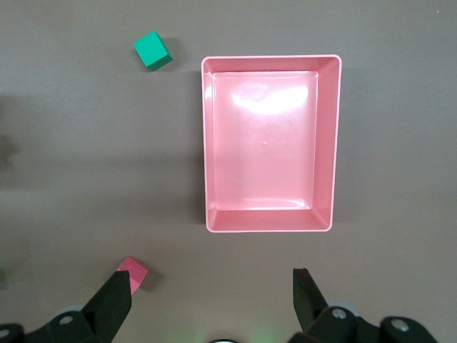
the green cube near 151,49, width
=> 5.0cm
